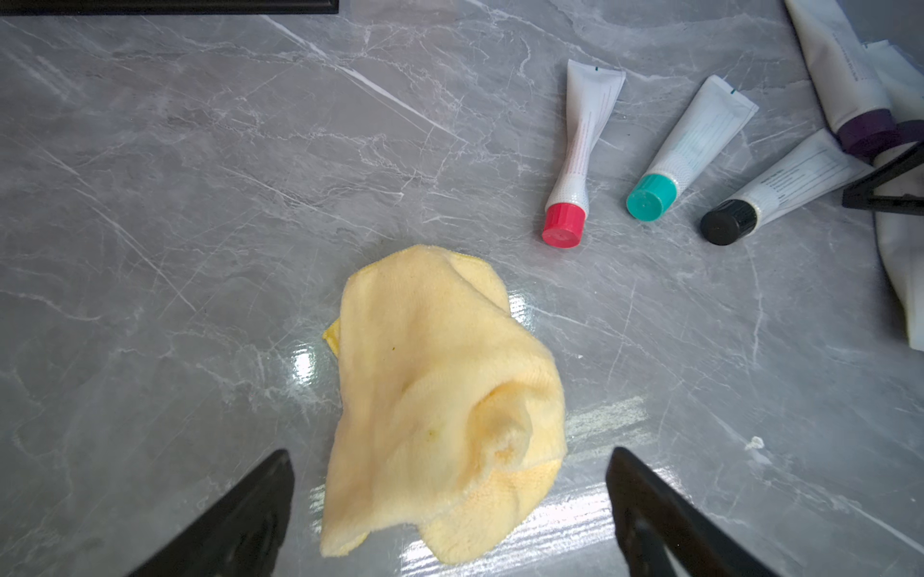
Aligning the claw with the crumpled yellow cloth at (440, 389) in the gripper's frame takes 8 millimeters to the left and 36 millimeters down.
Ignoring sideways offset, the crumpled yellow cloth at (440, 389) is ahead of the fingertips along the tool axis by 67 millimeters.
